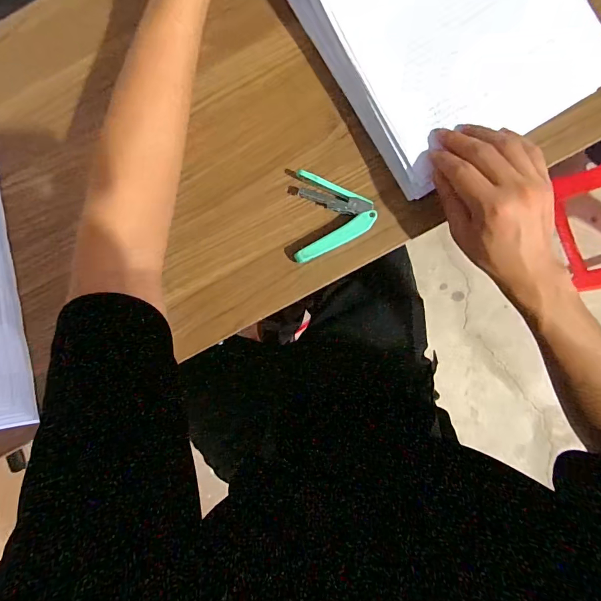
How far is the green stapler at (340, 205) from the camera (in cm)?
40.9
